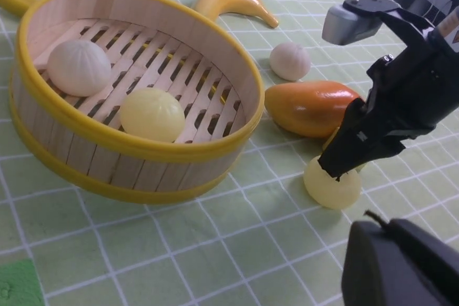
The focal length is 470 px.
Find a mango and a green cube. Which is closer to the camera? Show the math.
Mango: at (306, 104), depth ≈ 49.5 cm
Green cube: at (4, 289), depth ≈ 26.7 cm
Comparison: 26.7 < 49.5
Answer: green cube
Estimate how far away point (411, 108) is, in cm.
38.4
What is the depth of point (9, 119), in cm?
39.7
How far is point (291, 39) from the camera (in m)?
0.713
